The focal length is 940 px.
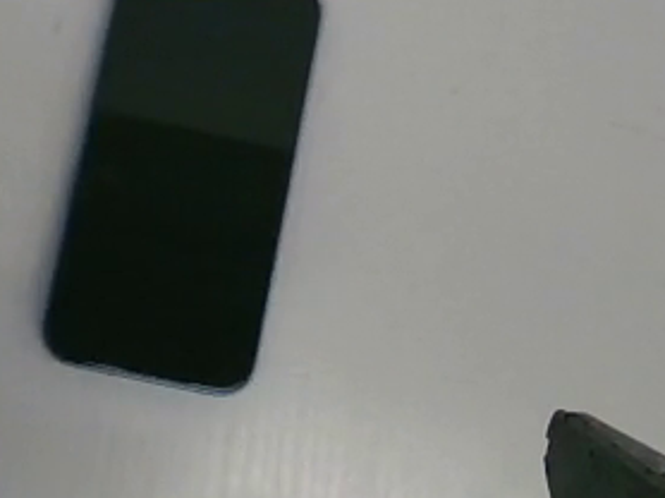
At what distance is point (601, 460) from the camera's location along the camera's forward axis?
12.5cm

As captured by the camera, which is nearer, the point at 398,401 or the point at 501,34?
the point at 398,401

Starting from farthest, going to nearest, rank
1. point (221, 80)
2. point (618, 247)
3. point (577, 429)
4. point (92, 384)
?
point (618, 247), point (221, 80), point (92, 384), point (577, 429)

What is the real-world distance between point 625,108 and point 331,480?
18.5cm

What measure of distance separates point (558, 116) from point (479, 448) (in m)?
0.130

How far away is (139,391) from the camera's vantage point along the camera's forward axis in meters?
0.307

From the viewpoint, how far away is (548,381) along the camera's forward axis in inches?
13.93

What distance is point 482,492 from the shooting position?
1.116ft

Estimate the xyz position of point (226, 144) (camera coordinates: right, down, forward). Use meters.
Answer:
(-0.036, -0.035, 0.321)

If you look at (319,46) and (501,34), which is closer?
(319,46)

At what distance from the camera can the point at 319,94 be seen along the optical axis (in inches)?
13.34

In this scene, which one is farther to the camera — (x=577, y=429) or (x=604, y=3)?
(x=604, y=3)

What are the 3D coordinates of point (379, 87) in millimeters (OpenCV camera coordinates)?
(16, -58, 347)

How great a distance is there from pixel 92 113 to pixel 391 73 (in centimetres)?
10.9

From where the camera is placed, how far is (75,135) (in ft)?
1.020

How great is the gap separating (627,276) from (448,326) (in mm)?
78

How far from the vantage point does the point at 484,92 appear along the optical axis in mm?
359

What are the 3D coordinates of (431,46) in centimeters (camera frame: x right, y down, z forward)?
(3.6, -7.4, 35.5)

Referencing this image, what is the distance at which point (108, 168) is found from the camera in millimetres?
307

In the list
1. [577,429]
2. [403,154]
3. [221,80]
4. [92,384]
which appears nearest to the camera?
[577,429]

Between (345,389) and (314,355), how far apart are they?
1.6cm

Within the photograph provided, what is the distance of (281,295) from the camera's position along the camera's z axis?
0.325 m

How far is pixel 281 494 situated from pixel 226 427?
0.030 meters
